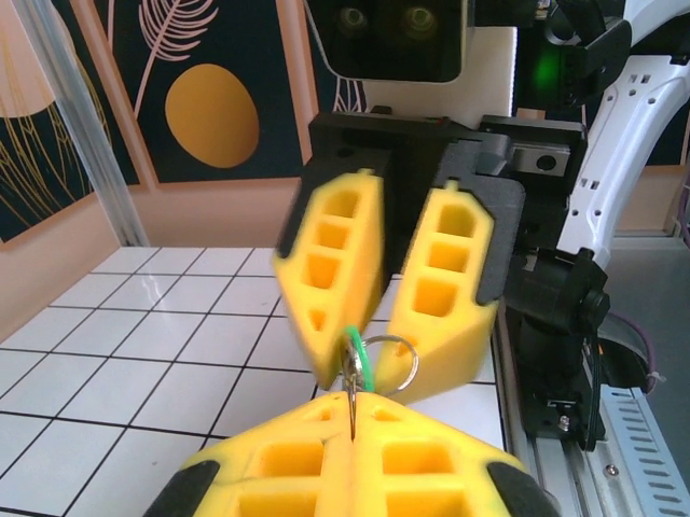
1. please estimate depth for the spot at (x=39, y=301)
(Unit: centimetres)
71.0 cm.
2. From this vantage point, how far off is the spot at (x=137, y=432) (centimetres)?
46.3 cm.
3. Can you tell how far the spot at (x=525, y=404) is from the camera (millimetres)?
428 mm.
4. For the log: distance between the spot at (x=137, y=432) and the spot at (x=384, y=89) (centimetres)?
46.6 cm.
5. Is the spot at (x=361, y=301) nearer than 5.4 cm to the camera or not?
No.
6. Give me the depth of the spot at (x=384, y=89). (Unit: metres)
0.150 m.
